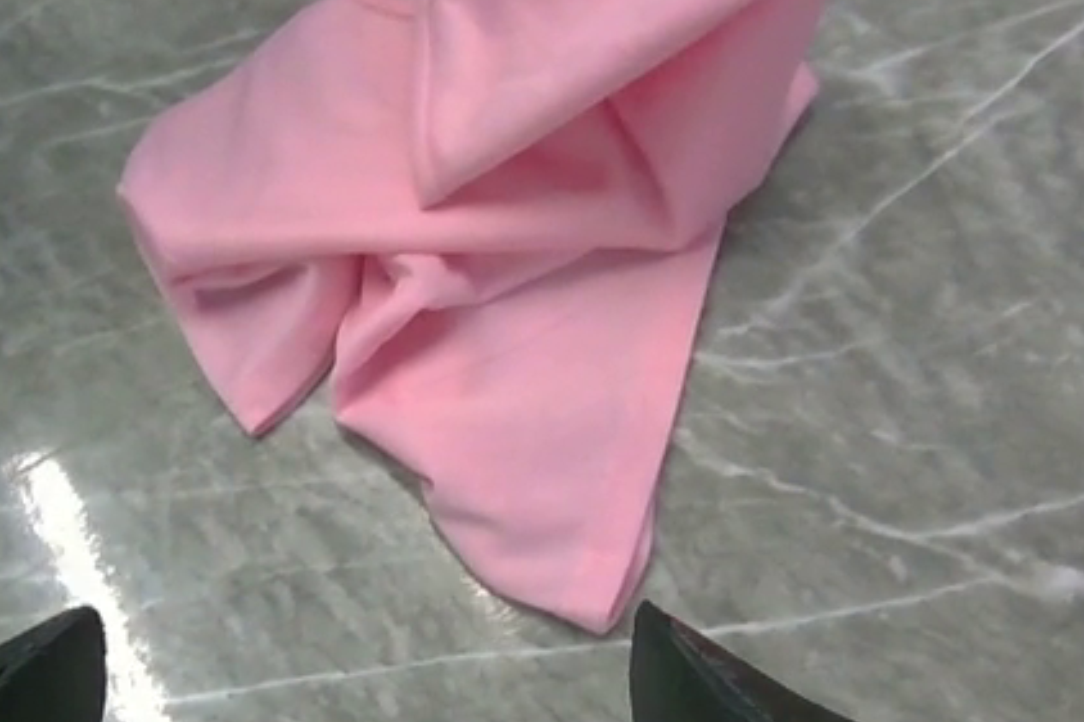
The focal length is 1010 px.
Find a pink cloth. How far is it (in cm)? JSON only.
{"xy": [455, 193], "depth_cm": 37.6}
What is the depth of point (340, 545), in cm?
37.9
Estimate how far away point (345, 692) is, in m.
0.362
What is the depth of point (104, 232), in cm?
43.3
